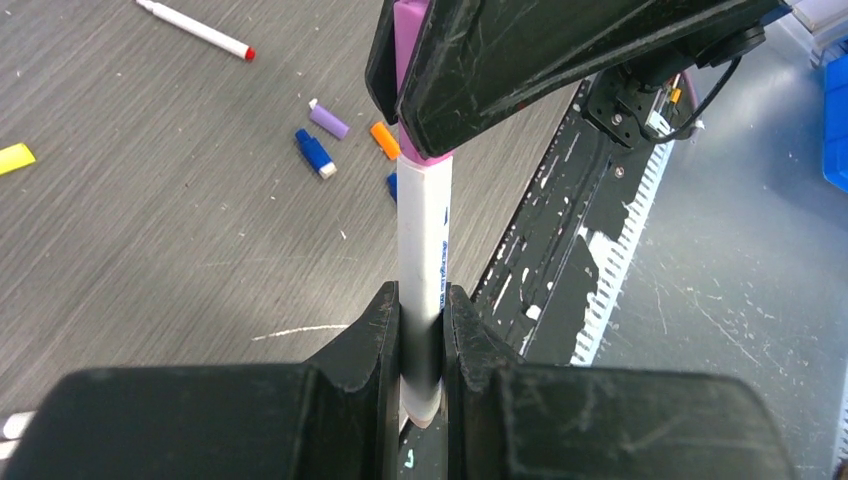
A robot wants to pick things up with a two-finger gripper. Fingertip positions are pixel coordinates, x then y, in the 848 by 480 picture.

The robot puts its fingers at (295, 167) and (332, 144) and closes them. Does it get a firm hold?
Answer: Yes

